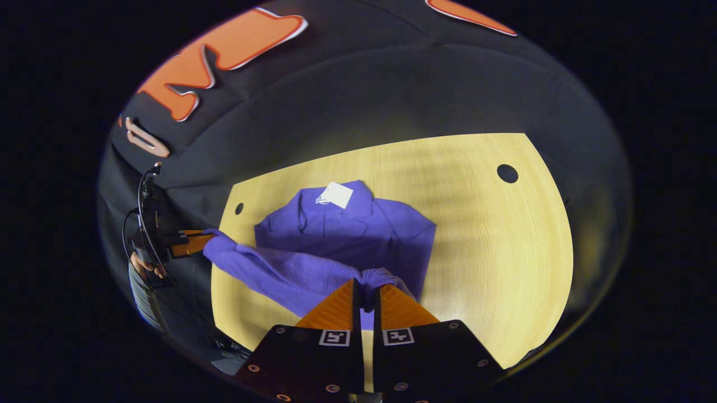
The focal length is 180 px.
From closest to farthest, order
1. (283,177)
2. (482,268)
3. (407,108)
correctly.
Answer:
(482,268) < (407,108) < (283,177)

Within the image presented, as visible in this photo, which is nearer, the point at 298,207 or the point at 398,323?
the point at 398,323

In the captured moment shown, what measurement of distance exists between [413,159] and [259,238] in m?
0.478

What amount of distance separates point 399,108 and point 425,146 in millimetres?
153

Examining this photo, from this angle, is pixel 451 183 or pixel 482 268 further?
pixel 451 183

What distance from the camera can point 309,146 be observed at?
1.420 feet

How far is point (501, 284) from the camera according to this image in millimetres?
213

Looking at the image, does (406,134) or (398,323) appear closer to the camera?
(398,323)

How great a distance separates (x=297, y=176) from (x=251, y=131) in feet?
0.742

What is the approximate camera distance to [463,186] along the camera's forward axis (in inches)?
12.92

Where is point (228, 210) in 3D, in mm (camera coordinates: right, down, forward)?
(-562, 17, 622)

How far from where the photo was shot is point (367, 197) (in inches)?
15.03

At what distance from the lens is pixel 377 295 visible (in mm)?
113

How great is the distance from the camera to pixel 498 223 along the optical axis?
0.870 ft

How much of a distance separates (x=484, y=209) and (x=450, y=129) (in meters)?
0.227

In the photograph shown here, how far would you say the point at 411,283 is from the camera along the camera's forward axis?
270 mm

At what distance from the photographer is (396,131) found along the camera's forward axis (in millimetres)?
381

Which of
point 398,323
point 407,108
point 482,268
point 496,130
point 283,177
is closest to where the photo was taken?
point 398,323

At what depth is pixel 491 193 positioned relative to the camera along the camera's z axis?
0.971 feet

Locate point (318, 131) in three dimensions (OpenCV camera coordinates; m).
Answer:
(-0.091, -0.192, 0.363)

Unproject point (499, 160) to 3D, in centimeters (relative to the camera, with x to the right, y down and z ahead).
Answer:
(33.2, -12.4, 31.5)

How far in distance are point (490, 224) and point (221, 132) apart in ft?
2.029

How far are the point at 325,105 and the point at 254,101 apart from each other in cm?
13.6
